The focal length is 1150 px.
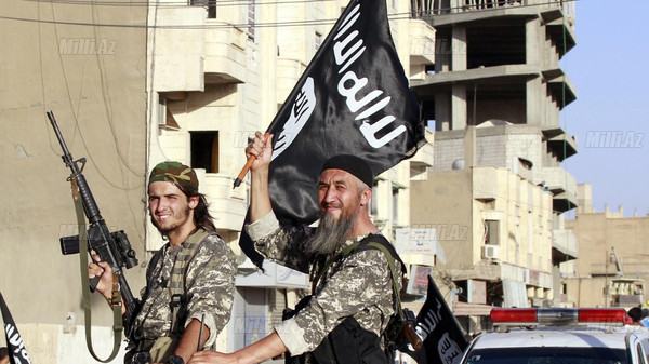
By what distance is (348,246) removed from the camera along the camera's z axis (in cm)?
520

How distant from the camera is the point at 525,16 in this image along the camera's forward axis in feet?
197

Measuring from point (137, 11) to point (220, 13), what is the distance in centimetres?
267

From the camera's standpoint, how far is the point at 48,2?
2383 cm

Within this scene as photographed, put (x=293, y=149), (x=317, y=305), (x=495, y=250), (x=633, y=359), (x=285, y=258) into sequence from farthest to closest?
(x=495, y=250)
(x=633, y=359)
(x=293, y=149)
(x=285, y=258)
(x=317, y=305)

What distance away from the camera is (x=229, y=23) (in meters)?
25.1

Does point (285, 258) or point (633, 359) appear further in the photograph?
point (633, 359)

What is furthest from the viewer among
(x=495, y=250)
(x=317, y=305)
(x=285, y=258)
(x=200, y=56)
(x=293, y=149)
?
(x=495, y=250)

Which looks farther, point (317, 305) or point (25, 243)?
point (25, 243)

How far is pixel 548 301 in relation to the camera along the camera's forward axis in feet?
172

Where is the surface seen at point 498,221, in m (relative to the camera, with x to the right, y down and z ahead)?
(7.03, 1.62, 46.59)

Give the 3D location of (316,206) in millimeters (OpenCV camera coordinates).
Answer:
(-50, 152, 7035)

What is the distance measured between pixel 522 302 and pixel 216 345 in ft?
85.4

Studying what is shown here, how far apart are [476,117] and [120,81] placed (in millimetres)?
43203

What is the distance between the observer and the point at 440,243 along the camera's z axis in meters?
46.3

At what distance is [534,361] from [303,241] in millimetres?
3978

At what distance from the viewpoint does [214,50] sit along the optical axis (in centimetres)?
2462

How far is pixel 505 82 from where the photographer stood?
61531 millimetres

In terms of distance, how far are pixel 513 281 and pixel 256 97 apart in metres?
23.8

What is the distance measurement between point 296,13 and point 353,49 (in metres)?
22.0

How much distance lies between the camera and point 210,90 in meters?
26.1

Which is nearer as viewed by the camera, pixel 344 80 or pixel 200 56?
pixel 344 80

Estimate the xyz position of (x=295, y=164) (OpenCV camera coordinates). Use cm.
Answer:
(-18, -11, 734)
